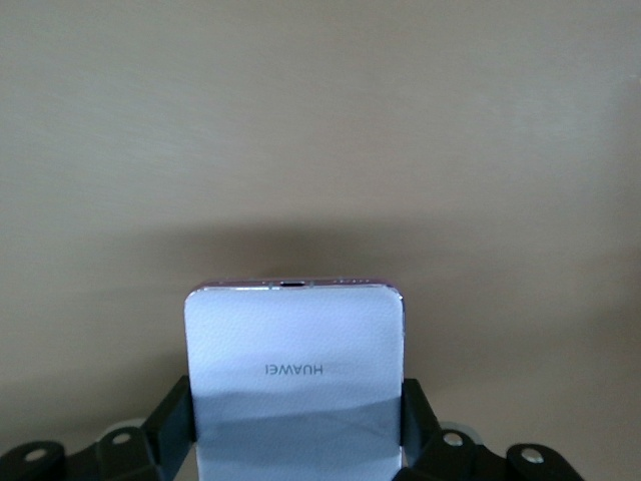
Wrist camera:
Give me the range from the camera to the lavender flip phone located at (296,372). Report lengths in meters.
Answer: 0.127 meters.
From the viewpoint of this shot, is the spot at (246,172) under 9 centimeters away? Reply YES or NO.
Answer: NO.
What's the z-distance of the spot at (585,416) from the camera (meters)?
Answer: 0.277 meters.
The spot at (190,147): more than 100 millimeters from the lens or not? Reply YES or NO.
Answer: YES.
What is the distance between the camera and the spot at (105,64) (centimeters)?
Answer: 17.8 centimeters.
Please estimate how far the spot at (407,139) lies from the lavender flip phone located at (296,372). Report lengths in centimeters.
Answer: 14.6 centimeters.
